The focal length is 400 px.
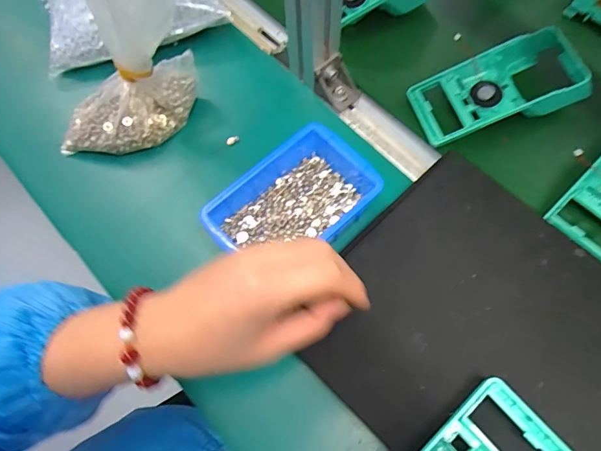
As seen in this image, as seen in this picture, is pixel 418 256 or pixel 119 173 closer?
pixel 418 256

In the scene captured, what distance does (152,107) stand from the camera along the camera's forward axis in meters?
0.44

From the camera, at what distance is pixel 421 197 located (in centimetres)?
37.4

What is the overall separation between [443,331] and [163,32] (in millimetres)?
352

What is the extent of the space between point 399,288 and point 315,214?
0.364ft

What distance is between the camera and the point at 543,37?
43.1cm

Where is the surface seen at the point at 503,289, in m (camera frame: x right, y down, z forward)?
(0.180, 0.056, 0.347)

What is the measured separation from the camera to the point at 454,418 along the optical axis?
0.29 meters

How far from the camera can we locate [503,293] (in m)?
0.35

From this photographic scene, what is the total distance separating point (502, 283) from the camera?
34.9 centimetres

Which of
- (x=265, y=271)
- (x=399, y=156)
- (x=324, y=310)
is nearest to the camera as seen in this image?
(x=265, y=271)

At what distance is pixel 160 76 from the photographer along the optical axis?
1.397 feet

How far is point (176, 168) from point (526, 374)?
1.282 ft

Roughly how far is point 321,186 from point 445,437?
9.63 inches

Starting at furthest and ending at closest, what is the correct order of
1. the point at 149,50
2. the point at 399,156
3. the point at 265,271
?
the point at 399,156 → the point at 149,50 → the point at 265,271

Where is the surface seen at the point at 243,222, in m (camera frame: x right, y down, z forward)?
(-0.054, -0.003, 0.388)

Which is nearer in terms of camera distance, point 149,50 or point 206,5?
point 149,50

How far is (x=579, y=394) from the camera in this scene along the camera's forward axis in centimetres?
31.1

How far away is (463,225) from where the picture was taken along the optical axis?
36.5 cm

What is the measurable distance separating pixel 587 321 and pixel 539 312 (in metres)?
0.04

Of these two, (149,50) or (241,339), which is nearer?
(241,339)

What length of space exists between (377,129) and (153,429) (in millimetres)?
384

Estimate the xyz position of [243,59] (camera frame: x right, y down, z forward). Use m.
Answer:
(-0.073, -0.217, 0.528)
